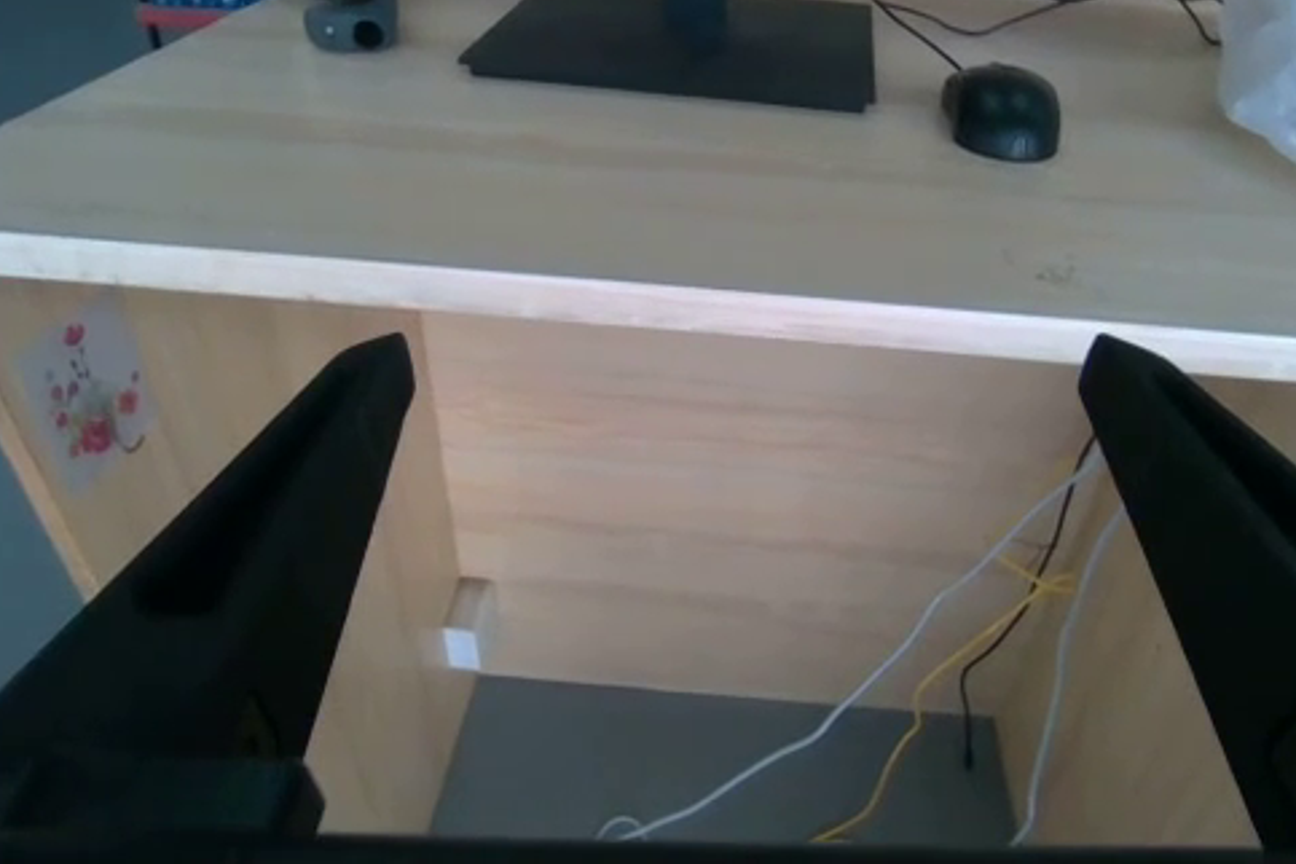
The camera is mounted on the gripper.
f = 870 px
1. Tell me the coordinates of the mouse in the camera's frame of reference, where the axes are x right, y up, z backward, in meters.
[0.147, 0.144, -0.413]
